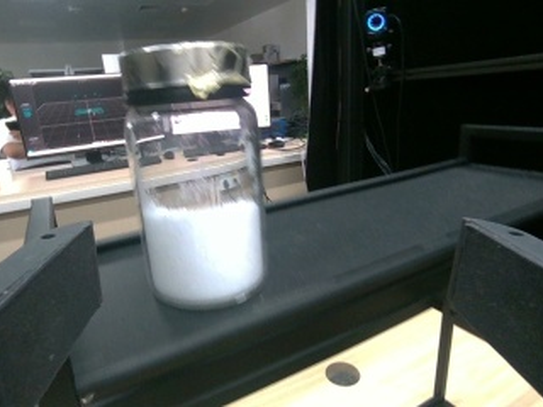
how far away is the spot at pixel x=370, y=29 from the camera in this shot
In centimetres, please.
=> 135.5 centimetres.
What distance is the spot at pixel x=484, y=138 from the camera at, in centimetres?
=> 38.1 centimetres.
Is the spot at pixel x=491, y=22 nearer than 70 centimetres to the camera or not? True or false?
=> False.
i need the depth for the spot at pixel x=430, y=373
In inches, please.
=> 18.2 inches.
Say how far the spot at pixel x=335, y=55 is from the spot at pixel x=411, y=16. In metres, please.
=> 0.287 metres.
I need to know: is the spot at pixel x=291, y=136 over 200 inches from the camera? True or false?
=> False.
